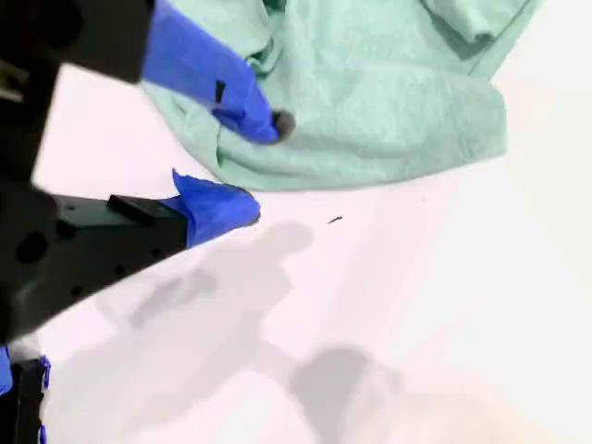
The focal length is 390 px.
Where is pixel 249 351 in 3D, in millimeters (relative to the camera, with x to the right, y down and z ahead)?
(-34, 76, 202)

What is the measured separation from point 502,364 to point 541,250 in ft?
0.18

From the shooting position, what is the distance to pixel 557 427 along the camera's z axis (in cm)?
16.2

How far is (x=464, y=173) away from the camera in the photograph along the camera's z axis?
182mm

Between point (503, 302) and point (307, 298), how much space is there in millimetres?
87

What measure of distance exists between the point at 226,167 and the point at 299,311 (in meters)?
0.09

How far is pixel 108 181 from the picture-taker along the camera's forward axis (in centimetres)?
23.5

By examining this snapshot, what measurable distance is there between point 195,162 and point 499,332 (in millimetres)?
175

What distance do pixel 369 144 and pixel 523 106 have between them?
69 mm

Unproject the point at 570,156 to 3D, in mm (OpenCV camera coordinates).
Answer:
(107, -27, 172)

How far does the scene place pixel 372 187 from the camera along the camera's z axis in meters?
0.19

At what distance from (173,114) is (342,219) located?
11.5cm

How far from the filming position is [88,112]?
24.4 cm

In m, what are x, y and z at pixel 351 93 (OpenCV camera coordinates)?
(0.016, -0.063, 0.189)

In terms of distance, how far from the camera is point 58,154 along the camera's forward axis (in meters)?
0.25

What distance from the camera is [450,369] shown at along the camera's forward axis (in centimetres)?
17.5

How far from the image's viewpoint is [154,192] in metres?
0.23

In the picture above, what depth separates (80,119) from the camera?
24.5 centimetres
